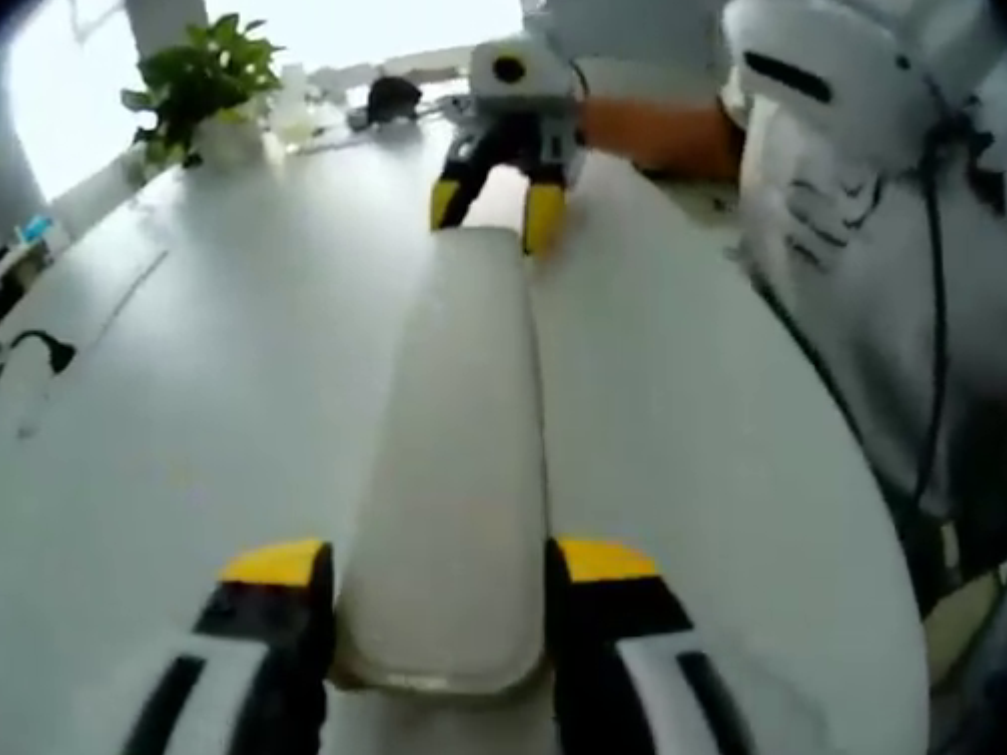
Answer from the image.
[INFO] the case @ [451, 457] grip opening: 6 centimetres.
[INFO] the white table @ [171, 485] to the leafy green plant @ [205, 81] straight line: 85 centimetres.
